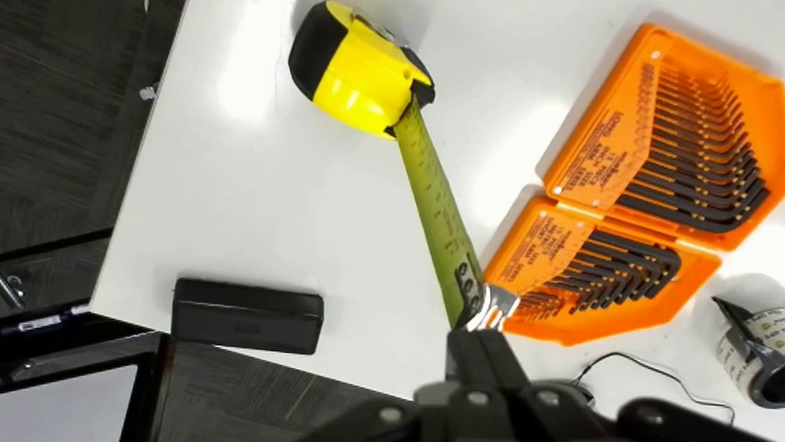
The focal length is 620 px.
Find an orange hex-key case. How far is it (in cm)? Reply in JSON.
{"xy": [771, 123], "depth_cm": 45.4}
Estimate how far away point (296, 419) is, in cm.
217.1
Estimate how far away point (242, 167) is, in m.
0.456
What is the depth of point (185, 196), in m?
0.467
